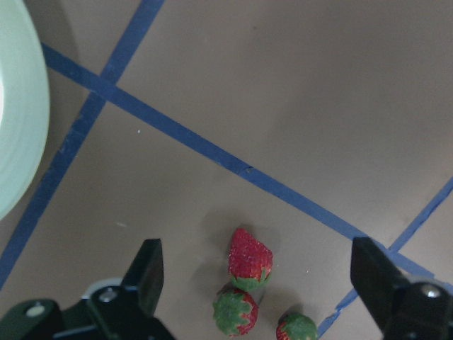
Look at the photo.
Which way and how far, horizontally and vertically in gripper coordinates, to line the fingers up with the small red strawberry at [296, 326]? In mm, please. It's 35 mm right and 97 mm down in the gripper's frame.
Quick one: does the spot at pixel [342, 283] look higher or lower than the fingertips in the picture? The spot at pixel [342, 283] is lower in the picture.
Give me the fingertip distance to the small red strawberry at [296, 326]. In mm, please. 127 mm away.
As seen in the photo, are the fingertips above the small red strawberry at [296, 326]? Yes.
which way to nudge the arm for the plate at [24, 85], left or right Should be left.
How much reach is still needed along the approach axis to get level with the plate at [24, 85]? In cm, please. I'd say 2 cm.
